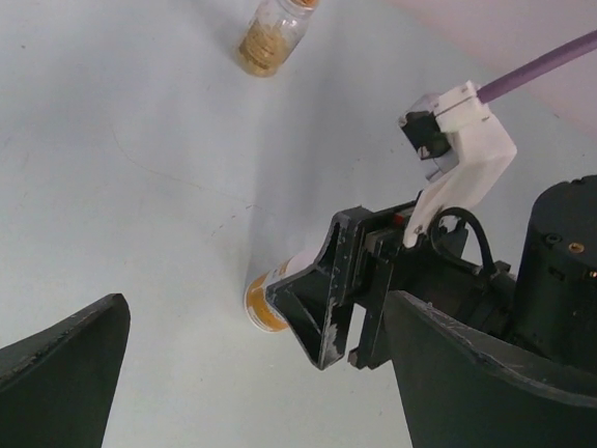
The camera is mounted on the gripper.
Does the bottle located at x=280, y=23 lie on the left-hand or right-hand side of the gripper?
Answer: Right
What is the forward (approach-axis) distance from the jaw tips to the bottle located at x=280, y=23? Round it.
Answer: ~14 inches
